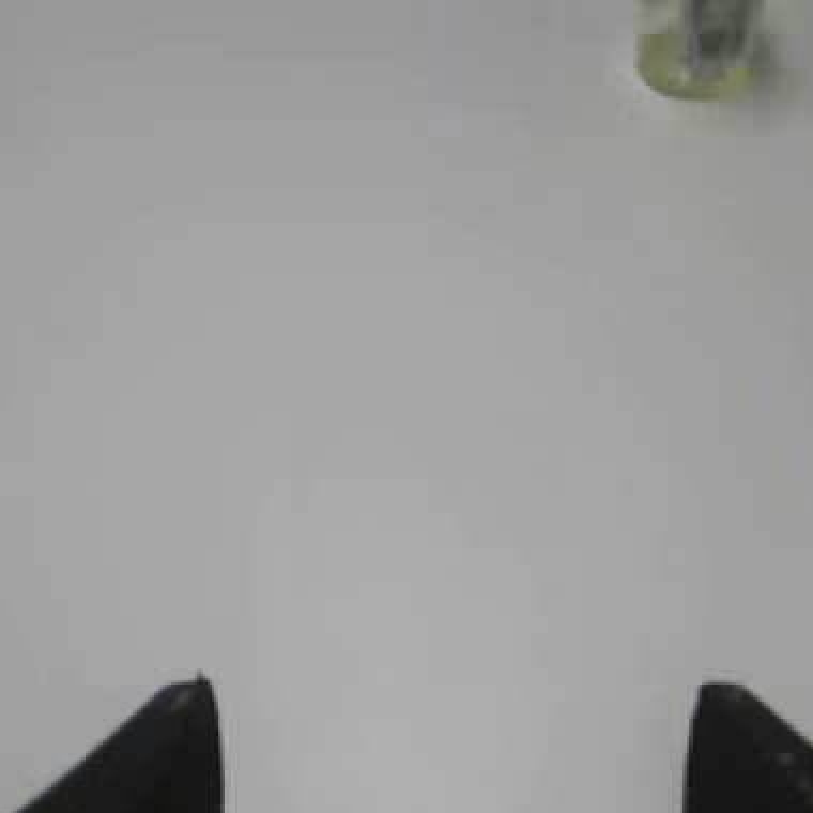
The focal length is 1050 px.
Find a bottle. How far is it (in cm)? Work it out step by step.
Pixel: (692, 41)
Edge pixels: (638, 49), (749, 49)
Size in pixels = 749 - 638 = 111 px
Actual size ~ 5.1 cm
Depth = focal length * actual size / size in pixels = 1050 * 5.1 / 111 = 48.2 cm
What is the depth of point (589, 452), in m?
0.392
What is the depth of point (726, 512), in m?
0.374
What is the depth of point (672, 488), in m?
0.381
